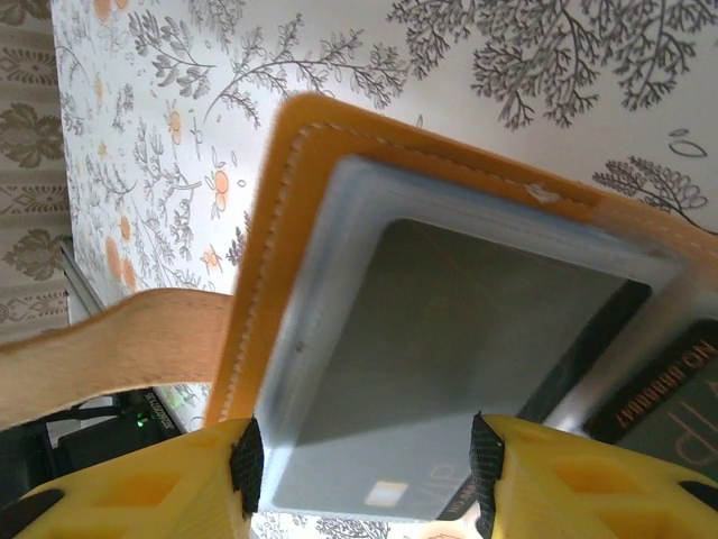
Reading the scene left to right like a line of text, which comes first, the grey card at pixel (426, 348) or the dark card at pixel (673, 393)? The grey card
After rotating the image 360 degrees, does the grey card at pixel (426, 348) appear to the left of the dark card at pixel (673, 393)? Yes
